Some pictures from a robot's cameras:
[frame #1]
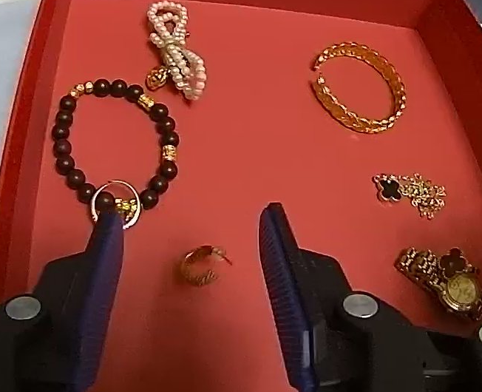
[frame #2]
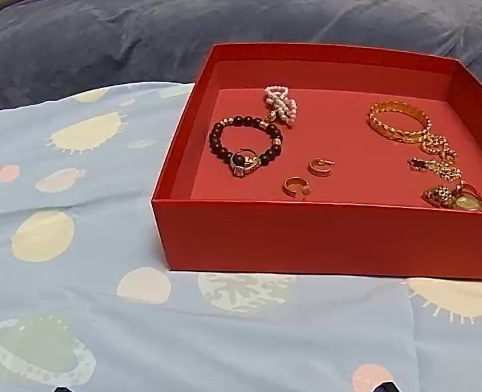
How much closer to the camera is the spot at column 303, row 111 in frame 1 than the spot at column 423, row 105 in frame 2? 14.2 cm
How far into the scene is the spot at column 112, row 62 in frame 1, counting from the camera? 21.7 cm
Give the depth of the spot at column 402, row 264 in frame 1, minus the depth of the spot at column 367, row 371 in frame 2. 3.1 cm
